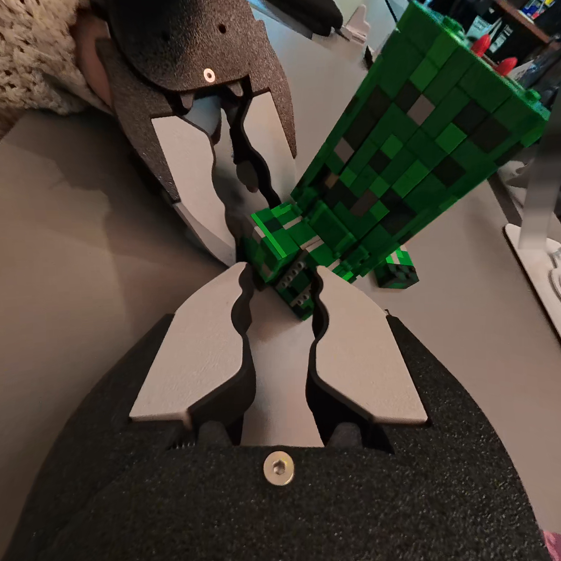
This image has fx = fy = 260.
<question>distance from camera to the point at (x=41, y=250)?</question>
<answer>Roughly 147 mm.</answer>
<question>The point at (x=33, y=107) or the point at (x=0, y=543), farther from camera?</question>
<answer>The point at (x=33, y=107).</answer>
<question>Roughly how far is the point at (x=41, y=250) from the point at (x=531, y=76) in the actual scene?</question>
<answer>Roughly 4705 mm.</answer>
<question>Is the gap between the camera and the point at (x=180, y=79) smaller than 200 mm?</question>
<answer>Yes.</answer>
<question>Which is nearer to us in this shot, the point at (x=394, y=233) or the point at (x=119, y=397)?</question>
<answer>The point at (x=119, y=397).</answer>
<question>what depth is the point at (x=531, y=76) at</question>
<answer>Roughly 3008 mm.</answer>
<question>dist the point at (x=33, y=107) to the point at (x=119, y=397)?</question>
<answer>Roughly 232 mm.</answer>
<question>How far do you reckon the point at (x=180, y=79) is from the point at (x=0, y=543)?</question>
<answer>Roughly 207 mm.</answer>
